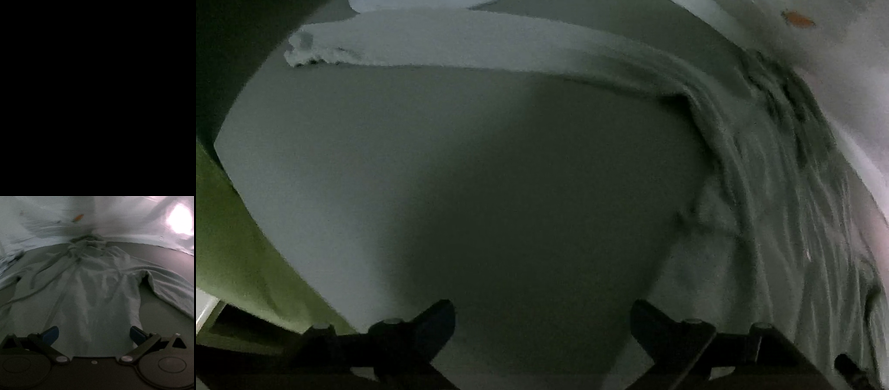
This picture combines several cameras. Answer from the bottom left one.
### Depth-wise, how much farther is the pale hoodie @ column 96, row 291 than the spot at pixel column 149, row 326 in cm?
Close to 8.5 centimetres.

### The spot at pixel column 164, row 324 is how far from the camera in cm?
Looks like 18.5 centimetres.

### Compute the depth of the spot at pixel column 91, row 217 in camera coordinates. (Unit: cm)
Roughly 46.1 centimetres.

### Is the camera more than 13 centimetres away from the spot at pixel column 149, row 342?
no

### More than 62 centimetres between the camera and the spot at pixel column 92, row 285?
no

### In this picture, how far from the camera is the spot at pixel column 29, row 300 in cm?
Around 27.9 centimetres.

